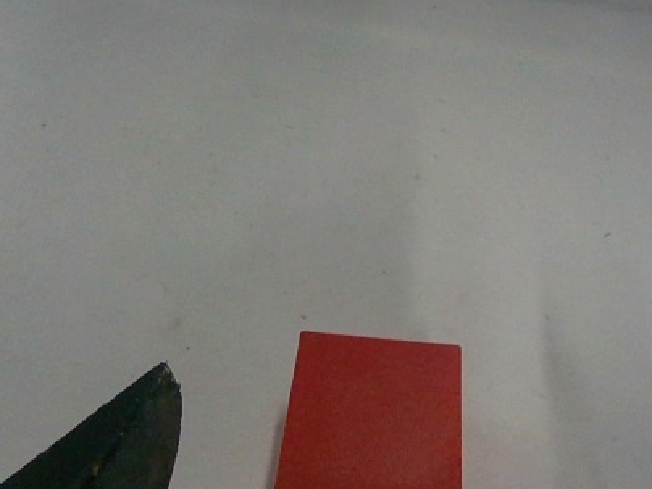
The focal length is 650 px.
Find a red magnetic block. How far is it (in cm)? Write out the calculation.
Position in the image: (368, 468)
Endpoints: (284, 434), (461, 449)
Size in the image = sqrt((461 - 284)^2 + (449 - 434)^2) = 178 px
Actual size: about 3.3 cm
Distance from the camera = focal length * actual size / size in the image = 650 * 3.3 / 178 = 12.1 cm
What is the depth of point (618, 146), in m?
0.24
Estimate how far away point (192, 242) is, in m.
0.19
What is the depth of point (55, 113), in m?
0.23
